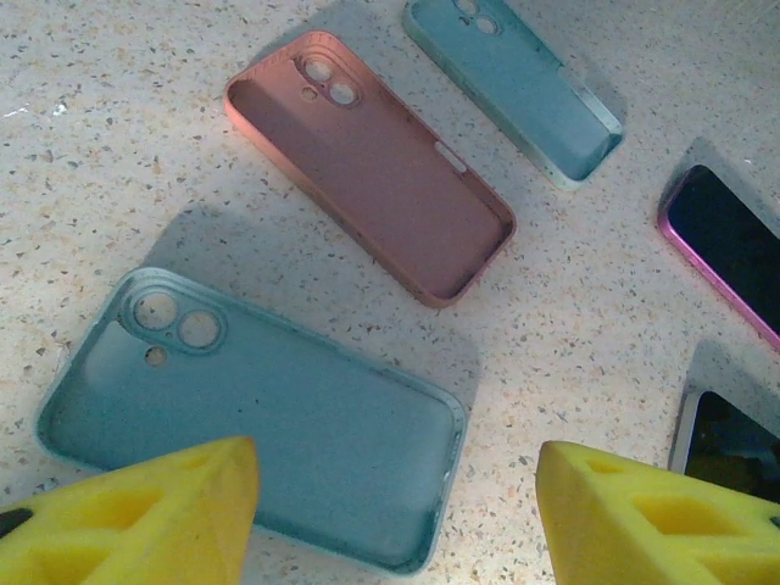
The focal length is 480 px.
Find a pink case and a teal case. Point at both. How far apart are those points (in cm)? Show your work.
Pink case: at (367, 165), depth ≈ 24.0 cm
Teal case: at (257, 427), depth ≈ 18.3 cm
Gap in the image plane ≈ 12.3 cm
Depth gap = 24.0 − 18.3 = 5.7 cm
Total distance = √(gap in the image plane² + depth gap²) = √(12.3² + 5.7²) = 13.6 cm
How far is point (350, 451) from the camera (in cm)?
19.1
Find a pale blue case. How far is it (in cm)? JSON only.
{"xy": [518, 85], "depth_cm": 29.6}
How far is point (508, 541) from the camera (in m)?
0.200
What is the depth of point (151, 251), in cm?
19.3
